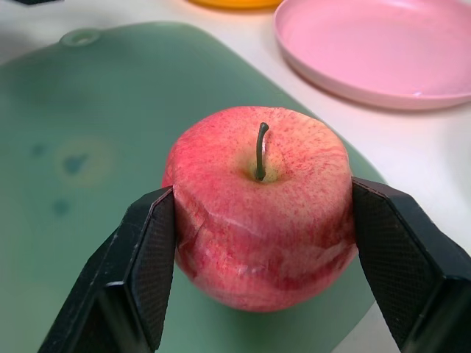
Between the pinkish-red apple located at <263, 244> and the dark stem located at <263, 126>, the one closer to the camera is the pinkish-red apple.
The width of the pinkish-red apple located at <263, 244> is 5.4 cm.
